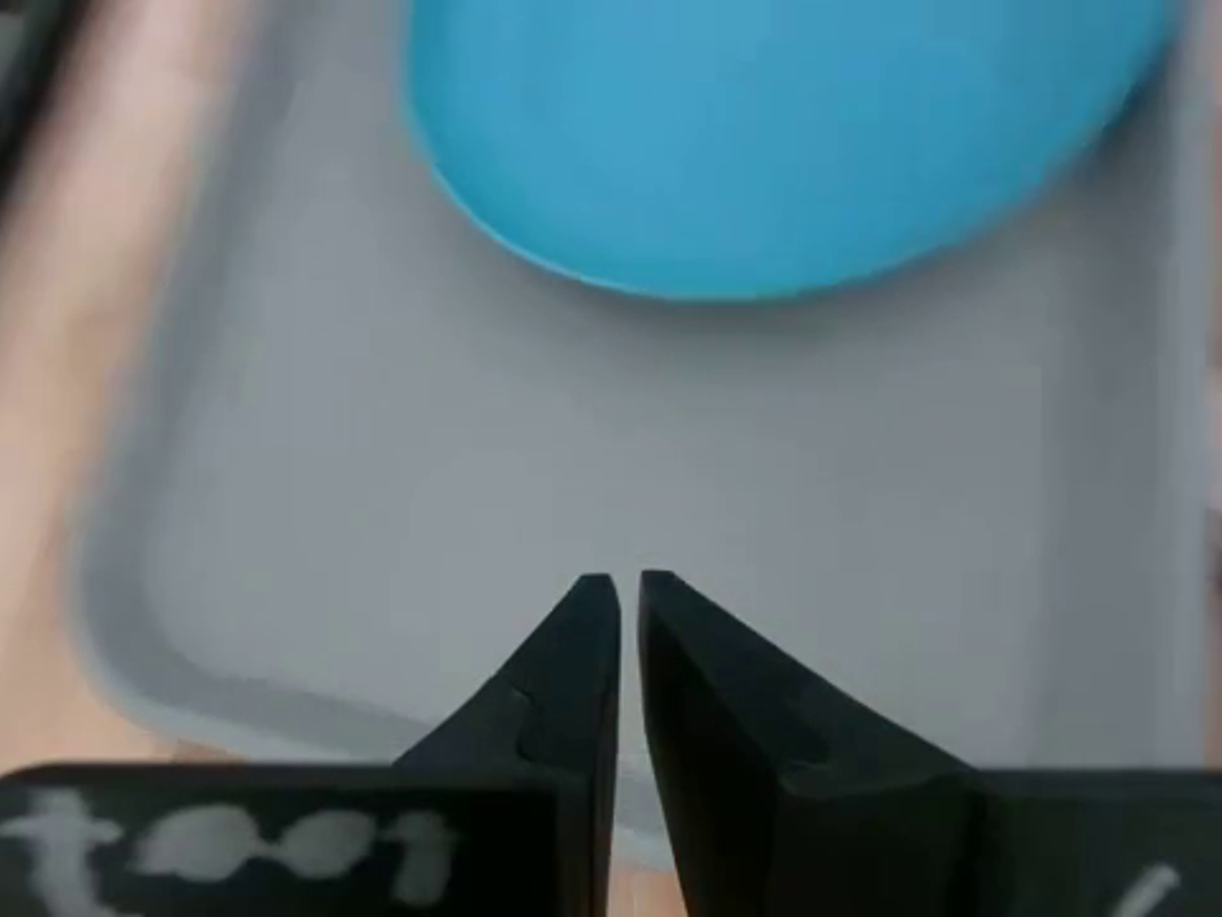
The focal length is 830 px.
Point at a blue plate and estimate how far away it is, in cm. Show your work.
Location: (701, 149)
Opposite edges: (426, 150), (1080, 150)
Apparent span = 1080 - 426 = 654 px
Real span: about 21.7 cm
Distance from the camera = focal length * real span / apparent span = 830 * 21.7 / 654 = 27.5 cm
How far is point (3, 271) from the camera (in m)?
0.397
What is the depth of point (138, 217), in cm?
38.1
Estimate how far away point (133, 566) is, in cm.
32.0
